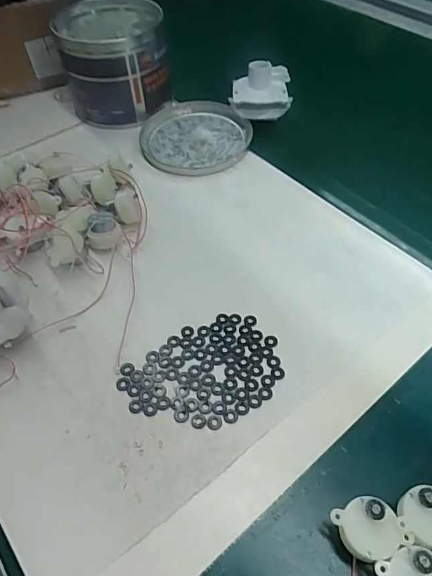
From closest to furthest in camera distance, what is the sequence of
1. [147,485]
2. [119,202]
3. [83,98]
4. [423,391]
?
1. [147,485]
2. [423,391]
3. [119,202]
4. [83,98]

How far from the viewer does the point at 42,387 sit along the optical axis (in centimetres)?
32.9

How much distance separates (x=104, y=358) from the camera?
1.124 ft

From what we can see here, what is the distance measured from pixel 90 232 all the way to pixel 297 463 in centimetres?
26.4

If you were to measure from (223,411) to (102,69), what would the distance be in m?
0.393

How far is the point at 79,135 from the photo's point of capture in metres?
0.534

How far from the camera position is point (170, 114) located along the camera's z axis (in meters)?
0.544

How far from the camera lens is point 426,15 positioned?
0.714 m

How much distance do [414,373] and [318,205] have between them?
196 mm

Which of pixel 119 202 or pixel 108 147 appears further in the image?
pixel 108 147

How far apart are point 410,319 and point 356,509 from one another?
0.164 meters

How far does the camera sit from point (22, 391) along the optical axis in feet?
1.075

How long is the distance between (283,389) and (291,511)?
8.3 cm

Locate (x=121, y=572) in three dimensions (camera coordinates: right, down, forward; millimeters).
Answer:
(-56, 169, 257)

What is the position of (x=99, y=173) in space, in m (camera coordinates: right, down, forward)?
(-0.118, -0.116, 0.444)

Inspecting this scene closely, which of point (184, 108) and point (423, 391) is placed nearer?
point (423, 391)

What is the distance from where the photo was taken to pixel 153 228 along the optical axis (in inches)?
17.29

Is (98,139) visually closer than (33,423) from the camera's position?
No

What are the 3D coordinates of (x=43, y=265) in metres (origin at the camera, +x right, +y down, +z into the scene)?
(-0.161, -0.021, 0.408)

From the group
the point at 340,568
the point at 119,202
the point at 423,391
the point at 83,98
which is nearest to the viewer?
the point at 340,568

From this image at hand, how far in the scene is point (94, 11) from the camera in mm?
528

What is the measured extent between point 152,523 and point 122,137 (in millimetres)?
428

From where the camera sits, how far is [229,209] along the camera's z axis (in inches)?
17.90
